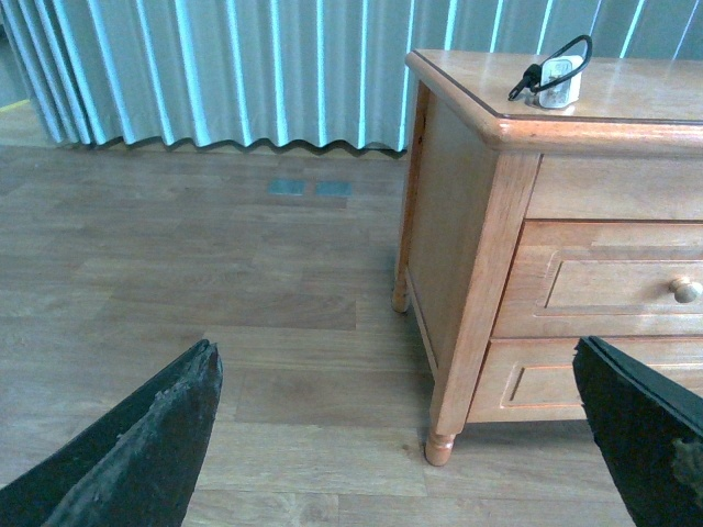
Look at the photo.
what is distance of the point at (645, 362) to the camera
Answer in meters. 0.539 m
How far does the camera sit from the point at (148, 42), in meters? 1.643 m
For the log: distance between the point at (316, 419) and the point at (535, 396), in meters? 0.348 m
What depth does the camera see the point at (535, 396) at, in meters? 0.562 m
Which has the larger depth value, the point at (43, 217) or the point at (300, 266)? the point at (43, 217)
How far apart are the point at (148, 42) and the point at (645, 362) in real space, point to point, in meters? 1.859 m
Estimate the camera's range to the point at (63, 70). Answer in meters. 1.676 m
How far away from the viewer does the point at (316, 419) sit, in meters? 0.726 m
